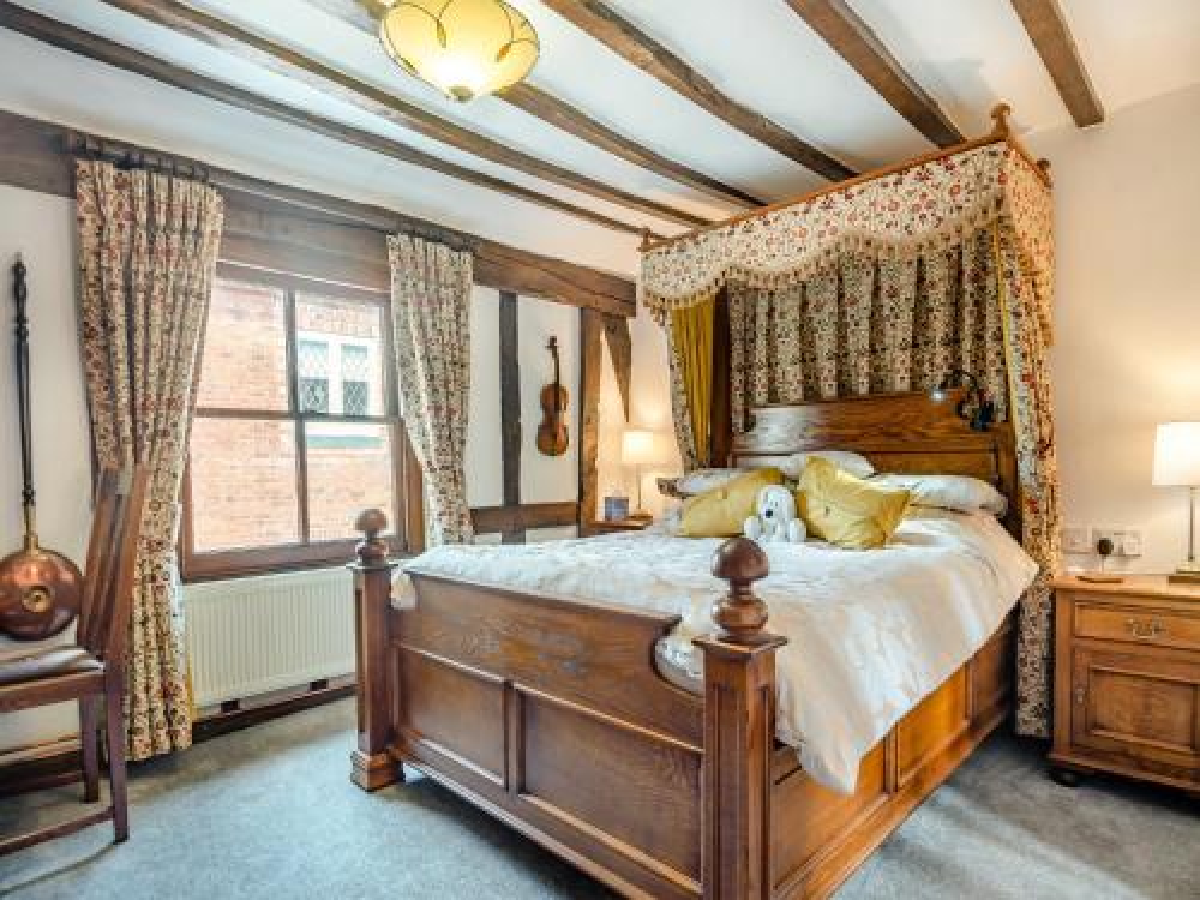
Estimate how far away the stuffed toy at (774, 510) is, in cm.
287.5
